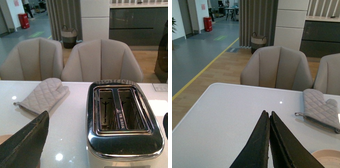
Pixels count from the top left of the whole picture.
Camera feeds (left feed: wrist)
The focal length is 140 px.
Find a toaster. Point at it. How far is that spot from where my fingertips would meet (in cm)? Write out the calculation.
Where the fingertips would meet: pixel (105, 116), depth ≈ 10.0 cm
Toaster: pixel (122, 142), depth ≈ 25.7 cm
Ahead = object depth - fingertip depth = 25.7 - 10.0 = 15.7 cm
Right of the fingertips ≈ 4.4 cm
Down from the fingertips ≈ 8.3 cm
Straight-line distance = sqrt(ahead^2 + right^2 + down^2) = sqrt(15.7^2 + 4.4^2 + 8.3^2) = 18.3 cm
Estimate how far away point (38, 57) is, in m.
0.989
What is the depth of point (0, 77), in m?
0.949
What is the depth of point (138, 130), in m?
0.275
